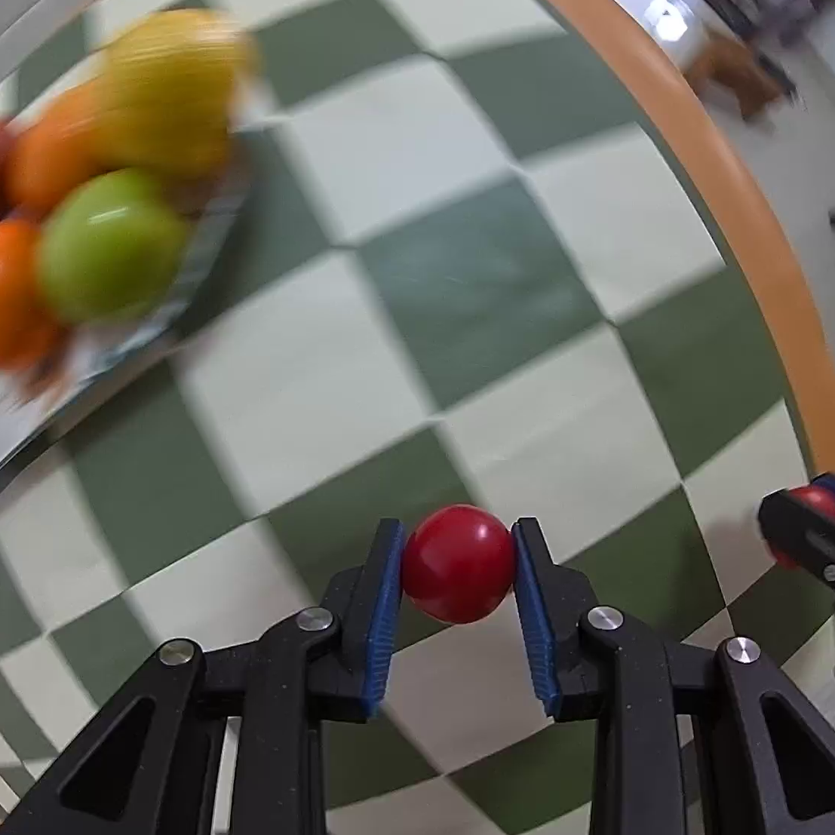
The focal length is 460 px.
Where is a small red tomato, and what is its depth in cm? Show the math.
Location: (457, 563)
Edge pixels: (409, 539), (508, 588)
Size in the image = sqrt((508 - 409)^2 + (588 - 539)^2) = 110 px
Physical size ≈ 2.8 cm
Distance from the camera = focal length * physical size / size in the image = 460 * 2.8 / 110 = 11.7 cm
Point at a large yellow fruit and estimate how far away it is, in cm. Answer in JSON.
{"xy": [168, 75], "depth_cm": 9.1}
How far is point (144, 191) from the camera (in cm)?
11.4
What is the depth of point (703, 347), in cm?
18.8
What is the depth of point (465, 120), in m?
0.177
